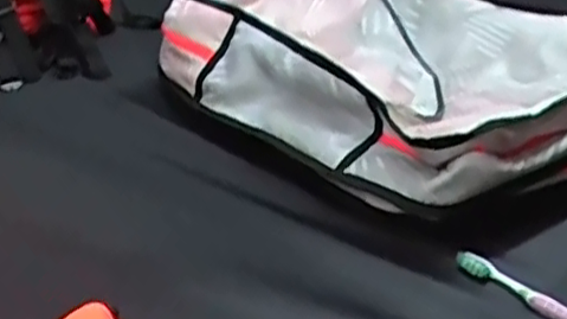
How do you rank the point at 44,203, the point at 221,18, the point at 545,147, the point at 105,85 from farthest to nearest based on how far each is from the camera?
the point at 105,85 > the point at 221,18 > the point at 44,203 > the point at 545,147

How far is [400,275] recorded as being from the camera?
25.13 inches

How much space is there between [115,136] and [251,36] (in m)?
0.19

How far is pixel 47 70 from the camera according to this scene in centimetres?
102.0

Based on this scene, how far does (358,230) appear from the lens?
27.56 inches

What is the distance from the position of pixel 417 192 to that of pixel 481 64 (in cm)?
28.7

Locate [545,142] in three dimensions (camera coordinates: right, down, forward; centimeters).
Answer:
(24.0, -1.5, 69.7)

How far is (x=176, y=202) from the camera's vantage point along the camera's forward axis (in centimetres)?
74.9

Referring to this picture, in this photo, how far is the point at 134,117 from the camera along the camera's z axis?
908 millimetres

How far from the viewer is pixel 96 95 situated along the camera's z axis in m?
0.96

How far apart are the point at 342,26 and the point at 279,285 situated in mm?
436

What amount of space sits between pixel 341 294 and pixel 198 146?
0.995ft

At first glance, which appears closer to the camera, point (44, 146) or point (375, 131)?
point (375, 131)

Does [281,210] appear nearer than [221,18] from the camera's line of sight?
Yes

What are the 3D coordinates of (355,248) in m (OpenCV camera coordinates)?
(0.064, 0.079, 0.679)

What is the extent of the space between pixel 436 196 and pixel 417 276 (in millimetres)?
69

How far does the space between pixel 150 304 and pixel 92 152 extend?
258mm

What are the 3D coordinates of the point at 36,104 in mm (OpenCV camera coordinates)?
(-306, -67, 944)

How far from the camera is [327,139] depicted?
0.74 meters

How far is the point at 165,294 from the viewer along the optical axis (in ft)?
2.12

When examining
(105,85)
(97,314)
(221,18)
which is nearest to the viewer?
(97,314)

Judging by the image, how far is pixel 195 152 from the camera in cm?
83.8

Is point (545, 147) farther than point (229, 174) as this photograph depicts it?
No
